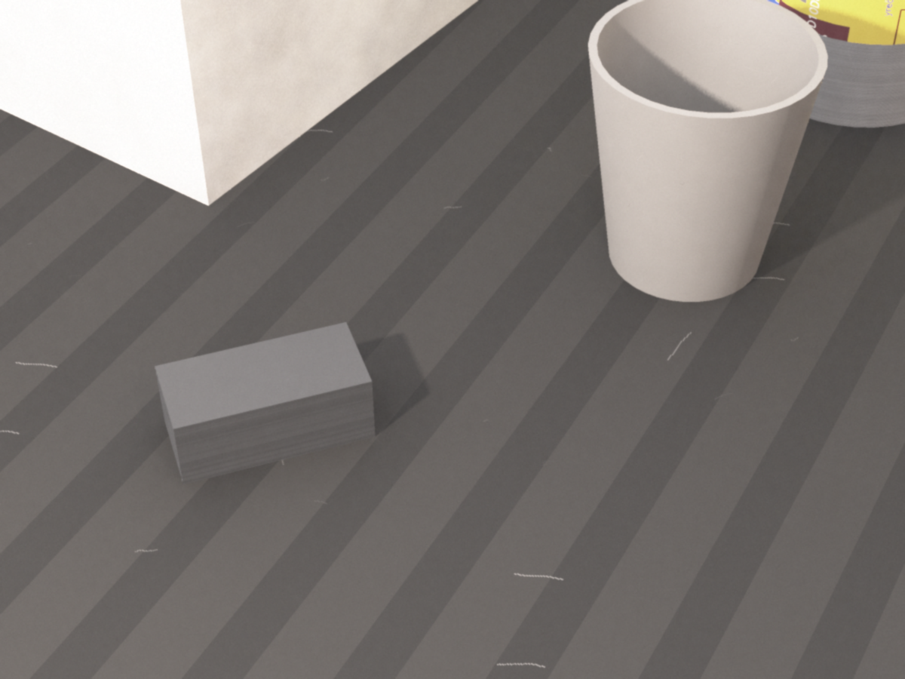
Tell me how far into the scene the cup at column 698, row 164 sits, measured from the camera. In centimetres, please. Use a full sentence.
The cup at column 698, row 164 has a depth from the camera of 53.7 centimetres.

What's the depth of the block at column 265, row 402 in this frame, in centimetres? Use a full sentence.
Measured from the camera, the block at column 265, row 402 is 51.7 centimetres away.

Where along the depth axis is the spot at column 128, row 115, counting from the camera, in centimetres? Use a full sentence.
Looking through the camera, the spot at column 128, row 115 is about 63.2 centimetres away.

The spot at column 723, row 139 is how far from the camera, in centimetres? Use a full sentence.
In this image, the depth of the spot at column 723, row 139 is roughly 52.8 centimetres.

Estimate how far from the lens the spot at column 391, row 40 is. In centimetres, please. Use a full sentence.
The range from the camera to the spot at column 391, row 40 is 69.8 centimetres.

